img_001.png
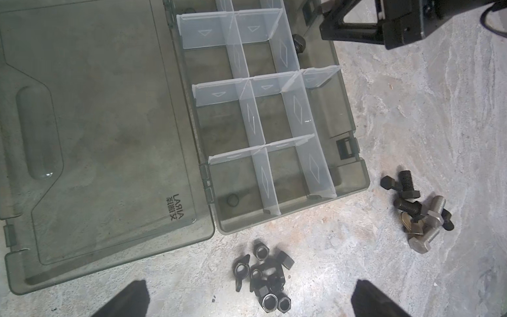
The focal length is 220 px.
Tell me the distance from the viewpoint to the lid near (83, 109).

0.249 m.

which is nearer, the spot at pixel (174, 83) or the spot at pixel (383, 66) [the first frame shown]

The spot at pixel (174, 83).

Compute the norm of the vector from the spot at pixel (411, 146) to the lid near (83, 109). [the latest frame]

0.478 m.

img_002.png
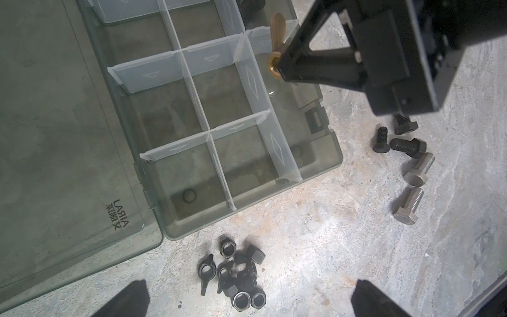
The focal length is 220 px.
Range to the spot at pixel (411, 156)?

0.317 m.

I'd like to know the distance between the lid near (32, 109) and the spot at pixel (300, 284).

0.342 m.

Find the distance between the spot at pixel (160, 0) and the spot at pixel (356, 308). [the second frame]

0.270 m.

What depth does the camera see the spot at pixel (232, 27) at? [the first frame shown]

0.265 m.

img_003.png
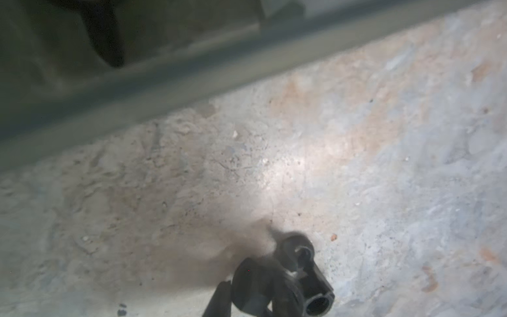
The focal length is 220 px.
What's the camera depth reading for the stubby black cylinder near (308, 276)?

0.100 m.

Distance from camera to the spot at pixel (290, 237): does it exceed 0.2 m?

No.

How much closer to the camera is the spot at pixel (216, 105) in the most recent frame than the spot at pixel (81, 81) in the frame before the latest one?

0.154 m.

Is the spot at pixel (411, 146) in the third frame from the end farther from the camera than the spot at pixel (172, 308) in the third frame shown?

Yes.

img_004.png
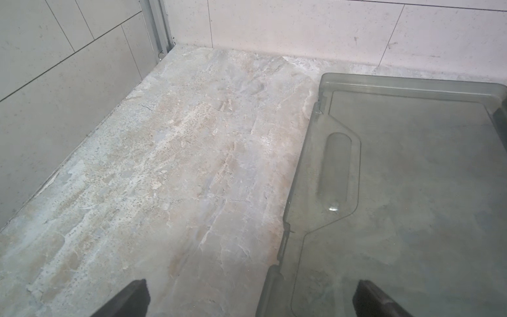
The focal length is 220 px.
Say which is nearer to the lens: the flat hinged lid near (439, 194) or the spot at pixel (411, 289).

The spot at pixel (411, 289).

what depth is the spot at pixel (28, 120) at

0.231 m.

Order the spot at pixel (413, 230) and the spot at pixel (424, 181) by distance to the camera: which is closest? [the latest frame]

The spot at pixel (413, 230).

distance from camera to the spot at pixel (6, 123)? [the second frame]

0.209 m.

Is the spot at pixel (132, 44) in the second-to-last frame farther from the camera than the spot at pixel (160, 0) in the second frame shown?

No.

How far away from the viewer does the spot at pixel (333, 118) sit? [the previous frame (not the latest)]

0.084 m.

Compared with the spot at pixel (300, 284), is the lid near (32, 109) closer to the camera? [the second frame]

Yes.

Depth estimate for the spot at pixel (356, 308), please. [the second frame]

0.088 m.

